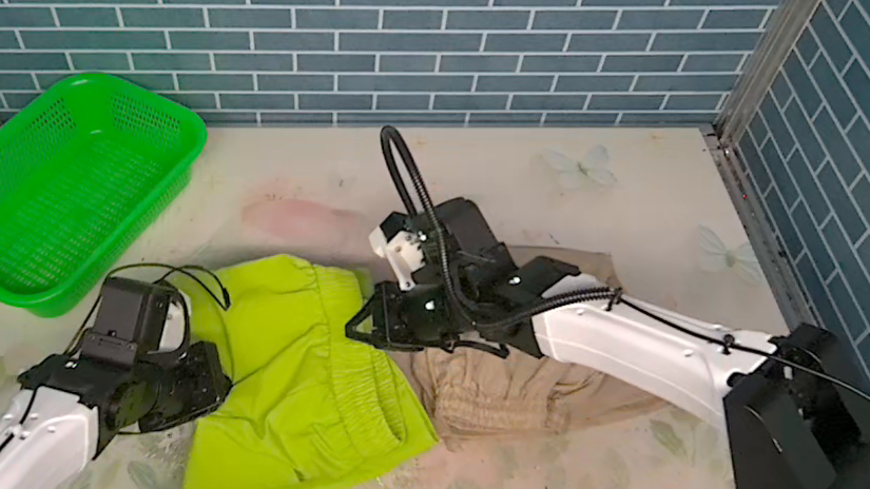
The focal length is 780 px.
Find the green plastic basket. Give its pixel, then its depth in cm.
(47, 196), 115.8 cm
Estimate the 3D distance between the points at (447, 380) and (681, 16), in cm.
64.0
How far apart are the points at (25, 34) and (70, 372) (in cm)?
70.1
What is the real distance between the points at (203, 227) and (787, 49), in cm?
89.4
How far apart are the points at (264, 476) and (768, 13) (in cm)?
95.4
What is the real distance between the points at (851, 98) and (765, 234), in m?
0.257
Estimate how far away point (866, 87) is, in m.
0.968
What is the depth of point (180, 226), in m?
1.127
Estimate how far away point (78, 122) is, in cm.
120.8
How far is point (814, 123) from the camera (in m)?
1.079
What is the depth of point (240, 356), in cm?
88.2
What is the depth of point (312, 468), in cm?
82.5
